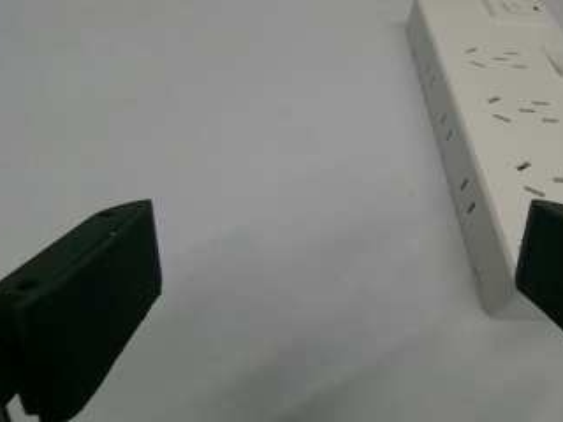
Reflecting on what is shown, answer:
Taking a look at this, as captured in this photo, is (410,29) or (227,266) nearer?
(227,266)

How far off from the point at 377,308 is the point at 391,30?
206 millimetres

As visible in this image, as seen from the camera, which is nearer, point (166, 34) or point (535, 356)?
point (535, 356)

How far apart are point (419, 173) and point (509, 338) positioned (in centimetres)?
8.4

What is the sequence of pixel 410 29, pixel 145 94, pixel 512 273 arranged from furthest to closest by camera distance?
1. pixel 410 29
2. pixel 145 94
3. pixel 512 273

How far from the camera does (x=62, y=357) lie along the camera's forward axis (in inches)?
2.53

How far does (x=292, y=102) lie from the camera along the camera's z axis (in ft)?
0.705

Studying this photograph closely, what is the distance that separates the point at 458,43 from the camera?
20.8 centimetres

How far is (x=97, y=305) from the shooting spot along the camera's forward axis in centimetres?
7.2

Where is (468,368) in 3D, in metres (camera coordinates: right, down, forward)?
(0.066, 0.055, 0.128)

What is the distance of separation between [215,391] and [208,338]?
18 mm

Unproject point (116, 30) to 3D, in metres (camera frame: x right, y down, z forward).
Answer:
(-0.106, -0.117, 0.257)

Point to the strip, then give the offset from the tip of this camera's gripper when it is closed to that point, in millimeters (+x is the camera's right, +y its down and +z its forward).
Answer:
(537, 150), offset (92, -34, 45)

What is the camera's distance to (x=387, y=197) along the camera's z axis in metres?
0.174

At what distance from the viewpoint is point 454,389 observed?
12.5 centimetres

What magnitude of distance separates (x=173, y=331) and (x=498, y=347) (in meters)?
0.118

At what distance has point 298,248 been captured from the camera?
159 mm

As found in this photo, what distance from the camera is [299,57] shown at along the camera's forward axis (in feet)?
0.791
